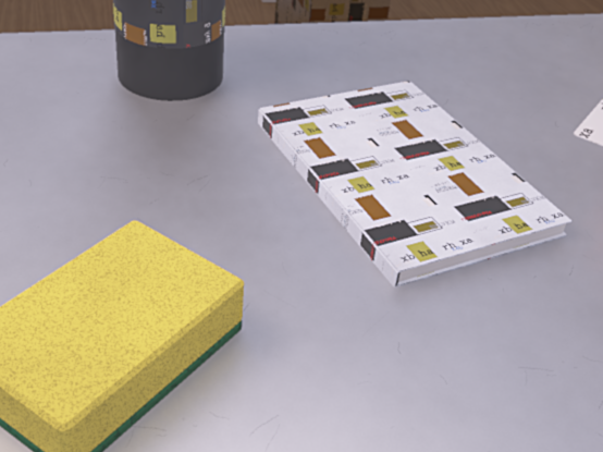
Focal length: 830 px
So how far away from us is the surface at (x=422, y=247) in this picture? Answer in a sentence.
The picture puts the surface at (x=422, y=247) at a depth of 455 mm.
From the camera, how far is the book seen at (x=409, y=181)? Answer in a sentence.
The book seen at (x=409, y=181) is at a depth of 504 mm.
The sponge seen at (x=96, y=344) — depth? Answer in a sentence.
The distance from the camera to the sponge seen at (x=96, y=344) is 353 mm.
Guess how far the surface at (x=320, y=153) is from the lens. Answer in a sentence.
The distance between the camera and the surface at (x=320, y=153) comes out to 521 mm.
